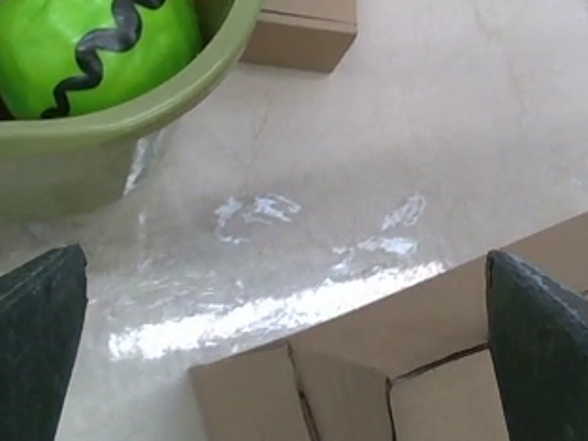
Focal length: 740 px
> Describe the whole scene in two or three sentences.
A pale, glossy surface reflects bright light across the middle of the view. At the top left is a dull green tub with a bright green, dark-striped object inside, next to part of a brown cardboard box, and more cardboard is at the bottom right. Two dark gripper fingers reach in from the left and right edges.
> Camera-to-point column 436, row 147 range?
43.0 centimeters.
> Range to the green fruit at column 95, row 29?
The camera is 25.5 centimeters from the green fruit at column 95, row 29.
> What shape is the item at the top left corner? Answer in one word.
Round
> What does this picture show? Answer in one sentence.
It shows a green tub holding a bright green object with dark wavy stripes, along with brown cardboard boxes on a pale, shiny surface.
